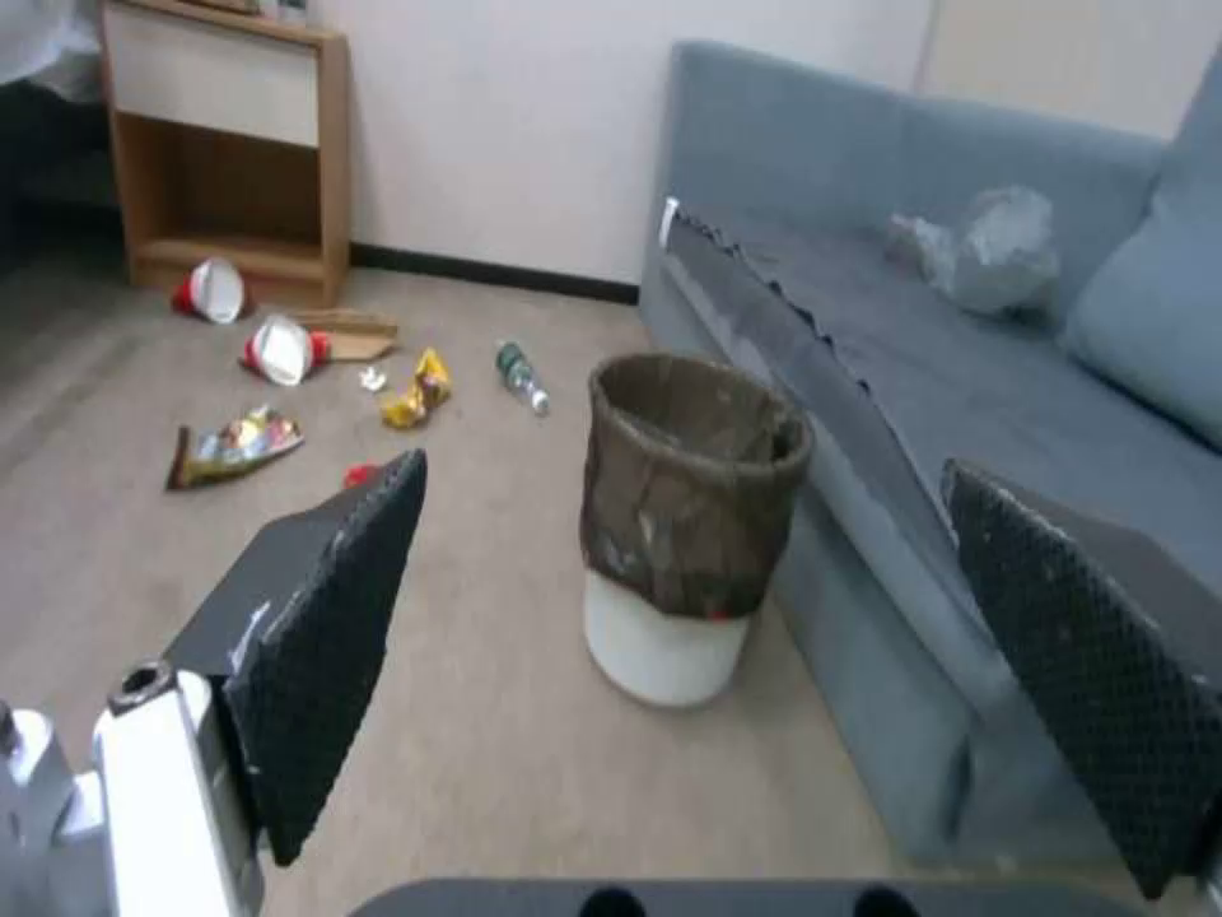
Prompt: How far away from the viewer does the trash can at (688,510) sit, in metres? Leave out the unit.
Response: 0.611

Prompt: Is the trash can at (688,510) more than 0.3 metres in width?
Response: no

